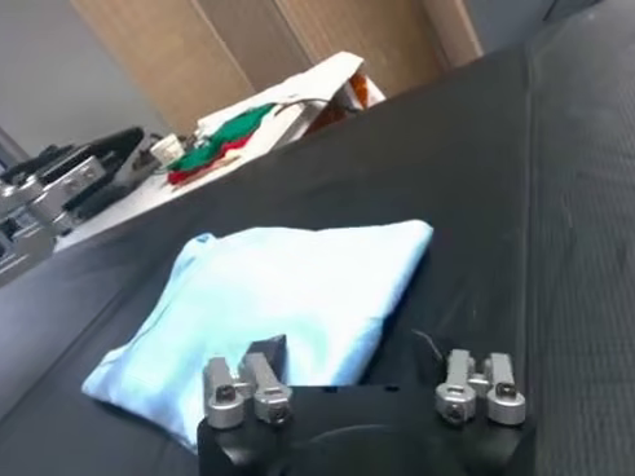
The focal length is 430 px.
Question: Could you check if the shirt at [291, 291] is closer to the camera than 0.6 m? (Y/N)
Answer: Y

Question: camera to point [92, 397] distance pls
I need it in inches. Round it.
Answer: 17 in

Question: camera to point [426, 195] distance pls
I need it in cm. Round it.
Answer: 37 cm

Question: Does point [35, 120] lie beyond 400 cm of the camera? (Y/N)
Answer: N

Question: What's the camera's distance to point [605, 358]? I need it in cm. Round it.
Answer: 18 cm

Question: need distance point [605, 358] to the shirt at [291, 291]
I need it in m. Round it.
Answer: 0.18 m

